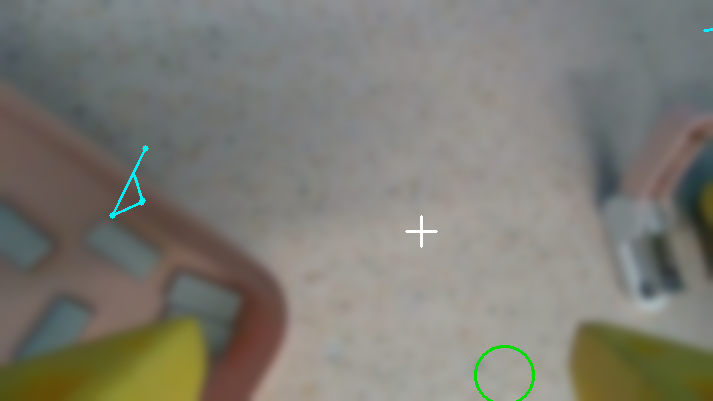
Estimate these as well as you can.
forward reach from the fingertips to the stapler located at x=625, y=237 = 145 millimetres
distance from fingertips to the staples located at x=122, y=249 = 131 millimetres
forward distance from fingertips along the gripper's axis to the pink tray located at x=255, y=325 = 66 millimetres
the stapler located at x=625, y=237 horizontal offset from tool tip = 131 millimetres right
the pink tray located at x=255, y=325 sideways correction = 51 millimetres left
